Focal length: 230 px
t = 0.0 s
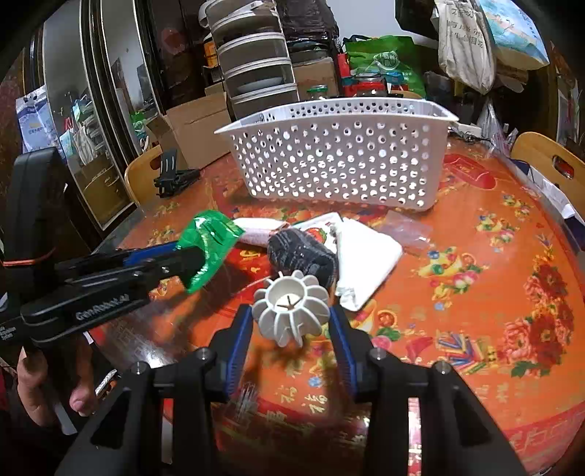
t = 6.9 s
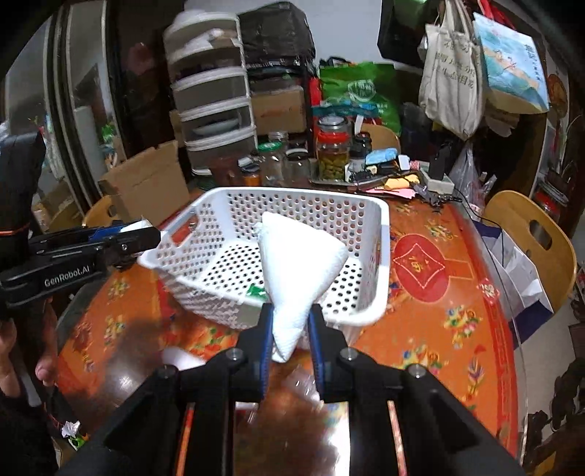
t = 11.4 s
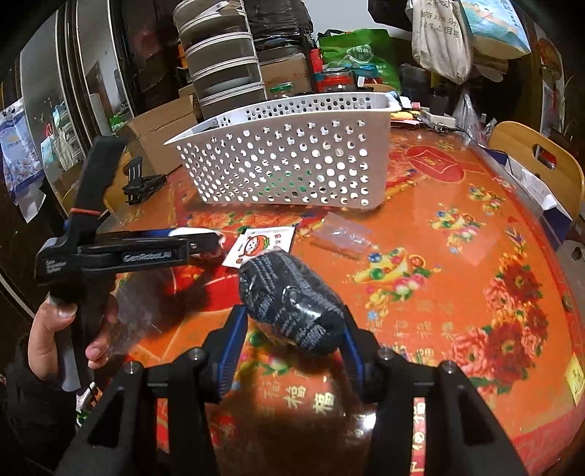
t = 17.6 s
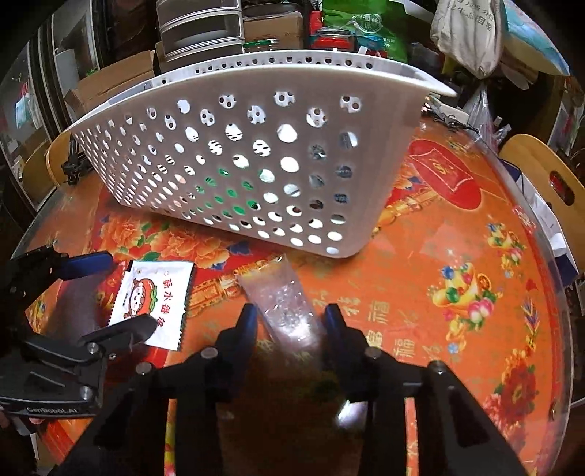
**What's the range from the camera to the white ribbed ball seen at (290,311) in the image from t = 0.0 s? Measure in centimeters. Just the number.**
11.1

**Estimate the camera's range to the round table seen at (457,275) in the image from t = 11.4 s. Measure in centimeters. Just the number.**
16.9

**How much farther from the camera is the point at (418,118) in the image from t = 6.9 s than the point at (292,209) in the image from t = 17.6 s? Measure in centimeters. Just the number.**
70.9

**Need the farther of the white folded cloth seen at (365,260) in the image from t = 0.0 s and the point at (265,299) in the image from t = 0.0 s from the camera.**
white folded cloth seen at (365,260) in the image from t = 0.0 s

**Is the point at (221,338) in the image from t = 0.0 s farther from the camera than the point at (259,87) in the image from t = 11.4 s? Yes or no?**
no

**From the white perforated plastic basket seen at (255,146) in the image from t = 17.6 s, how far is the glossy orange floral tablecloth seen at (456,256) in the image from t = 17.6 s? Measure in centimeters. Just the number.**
18.3

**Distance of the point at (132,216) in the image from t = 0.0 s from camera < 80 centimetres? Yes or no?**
yes

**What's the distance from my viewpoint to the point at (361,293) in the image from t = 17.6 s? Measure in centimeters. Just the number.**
14.5

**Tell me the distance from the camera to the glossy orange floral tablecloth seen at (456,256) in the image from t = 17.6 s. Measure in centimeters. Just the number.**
15.8

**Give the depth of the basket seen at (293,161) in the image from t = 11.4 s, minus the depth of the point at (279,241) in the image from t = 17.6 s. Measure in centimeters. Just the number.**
7.0

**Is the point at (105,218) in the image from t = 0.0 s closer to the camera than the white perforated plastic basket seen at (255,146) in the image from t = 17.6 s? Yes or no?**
no

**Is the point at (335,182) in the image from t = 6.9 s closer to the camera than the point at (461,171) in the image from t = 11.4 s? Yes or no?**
no

